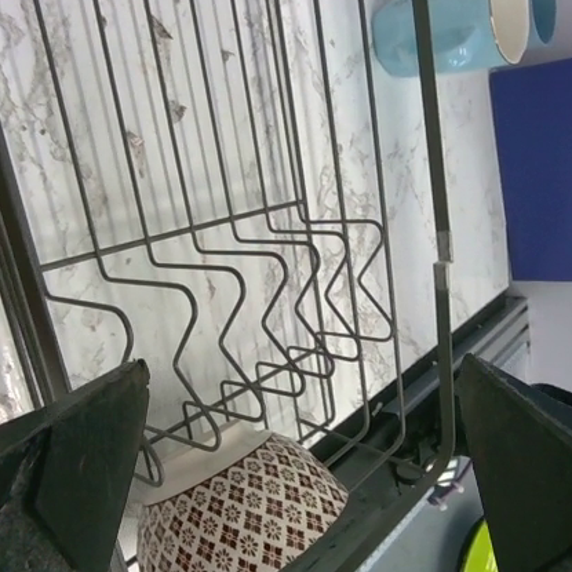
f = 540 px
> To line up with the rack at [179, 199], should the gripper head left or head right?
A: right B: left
B
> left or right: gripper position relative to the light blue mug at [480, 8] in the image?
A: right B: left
B
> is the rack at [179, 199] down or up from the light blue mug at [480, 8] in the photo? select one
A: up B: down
B
